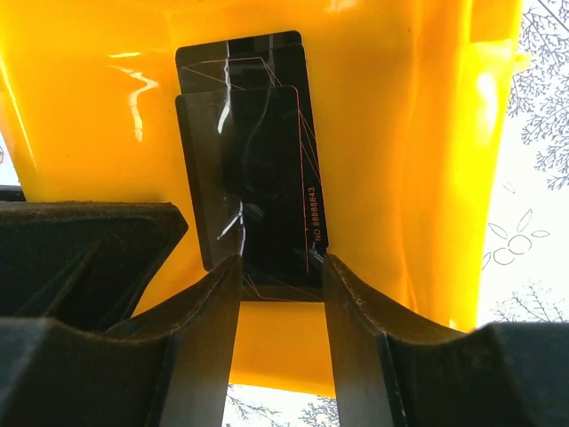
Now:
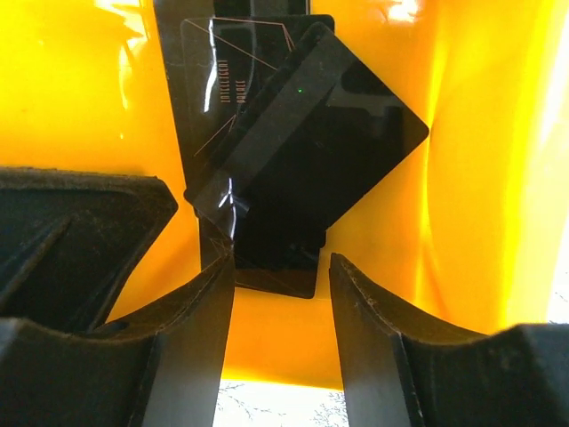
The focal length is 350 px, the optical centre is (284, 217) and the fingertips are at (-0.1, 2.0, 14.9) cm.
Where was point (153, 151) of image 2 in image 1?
[167, 180]
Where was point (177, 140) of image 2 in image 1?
[186, 171]
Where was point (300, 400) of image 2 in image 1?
[291, 399]
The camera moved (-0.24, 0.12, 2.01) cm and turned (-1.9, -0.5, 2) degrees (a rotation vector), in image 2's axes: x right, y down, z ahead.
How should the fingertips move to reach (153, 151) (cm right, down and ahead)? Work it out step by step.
Same point in image 1: (167, 180)
Lens distortion: too large to triangulate
Estimated depth ≈ 14.2 cm
Right of the camera = (x - centre x) * depth / focal length = (153 - 284) * 14.2 / 350 = -5.3 cm
Down from the camera = (y - centre y) * depth / focal length = (151 - 217) * 14.2 / 350 = -2.7 cm
From the fingertips = (right, down, depth) - fingertips = (-5.3, -2.7, 14.2) - (-0.1, 2.0, 14.9) = (-5.2, -4.7, -0.7) cm
If I closed now, would that point be between the fingertips? no
